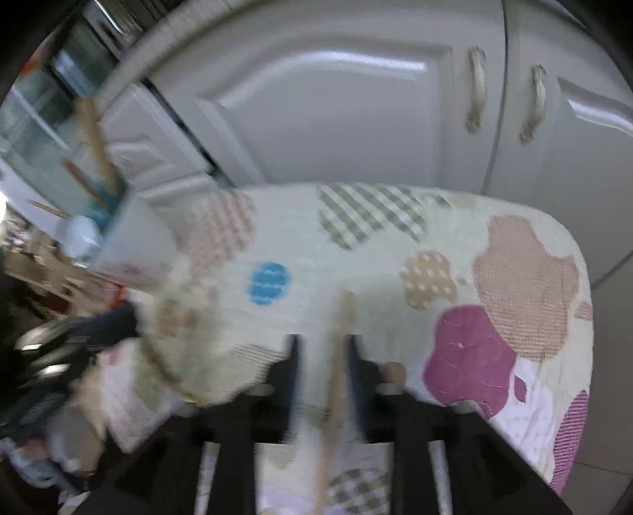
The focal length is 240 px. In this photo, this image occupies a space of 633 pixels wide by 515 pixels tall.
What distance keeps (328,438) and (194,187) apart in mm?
447

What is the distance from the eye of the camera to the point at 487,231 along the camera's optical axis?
0.176 meters

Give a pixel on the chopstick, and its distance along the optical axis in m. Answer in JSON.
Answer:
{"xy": [338, 368], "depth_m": 0.173}

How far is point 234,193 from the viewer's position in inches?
11.38

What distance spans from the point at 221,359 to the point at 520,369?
9.89 inches

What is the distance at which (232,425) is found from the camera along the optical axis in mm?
61

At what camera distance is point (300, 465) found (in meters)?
0.148

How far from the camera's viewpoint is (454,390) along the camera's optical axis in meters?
0.141

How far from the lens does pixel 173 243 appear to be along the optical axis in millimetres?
276

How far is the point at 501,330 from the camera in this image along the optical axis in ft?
0.474

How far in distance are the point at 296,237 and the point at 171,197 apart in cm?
39.7

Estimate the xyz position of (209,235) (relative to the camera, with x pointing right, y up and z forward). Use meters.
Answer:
(-0.134, 0.056, 0.274)

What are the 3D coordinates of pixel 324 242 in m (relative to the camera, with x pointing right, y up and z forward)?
(0.004, 0.035, 0.220)

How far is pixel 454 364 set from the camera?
5.84 inches

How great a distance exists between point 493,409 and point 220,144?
18.61 inches

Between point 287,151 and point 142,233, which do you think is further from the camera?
point 287,151

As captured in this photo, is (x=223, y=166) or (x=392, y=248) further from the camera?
(x=223, y=166)

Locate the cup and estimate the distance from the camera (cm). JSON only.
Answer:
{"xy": [131, 241], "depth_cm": 20.4}

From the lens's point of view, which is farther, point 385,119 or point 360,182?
point 360,182
